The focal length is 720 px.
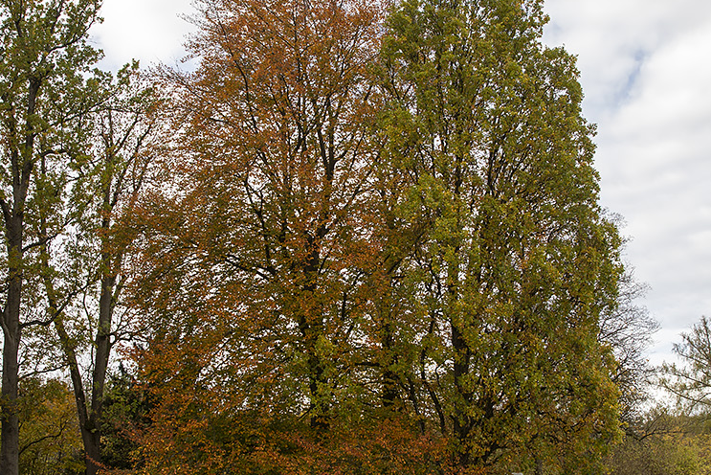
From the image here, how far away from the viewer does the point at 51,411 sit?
87.3 ft

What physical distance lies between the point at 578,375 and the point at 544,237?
180 inches

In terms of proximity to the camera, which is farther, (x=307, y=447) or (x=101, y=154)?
(x=101, y=154)

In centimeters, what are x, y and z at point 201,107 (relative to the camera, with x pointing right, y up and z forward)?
(-462, 387, 2171)

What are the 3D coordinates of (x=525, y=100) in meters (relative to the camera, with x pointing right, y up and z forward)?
(5.10, 4.10, 21.89)

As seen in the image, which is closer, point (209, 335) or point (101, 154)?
point (209, 335)

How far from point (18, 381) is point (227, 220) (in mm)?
9038

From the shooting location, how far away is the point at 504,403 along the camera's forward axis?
20975mm

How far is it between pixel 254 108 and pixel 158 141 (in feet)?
21.5

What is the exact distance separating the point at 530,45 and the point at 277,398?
13110 mm

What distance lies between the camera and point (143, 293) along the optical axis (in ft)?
68.2

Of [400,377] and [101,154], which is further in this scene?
[101,154]

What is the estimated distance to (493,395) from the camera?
20235 millimetres

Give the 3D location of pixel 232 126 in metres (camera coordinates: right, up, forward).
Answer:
(-3.64, 3.24, 21.32)

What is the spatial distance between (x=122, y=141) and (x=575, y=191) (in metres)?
15.9

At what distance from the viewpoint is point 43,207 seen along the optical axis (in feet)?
71.8

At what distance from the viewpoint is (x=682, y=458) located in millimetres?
28368

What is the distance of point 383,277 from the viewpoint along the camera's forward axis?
20248 millimetres

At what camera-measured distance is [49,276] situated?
2122cm

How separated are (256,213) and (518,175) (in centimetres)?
780

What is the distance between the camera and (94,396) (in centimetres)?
2382
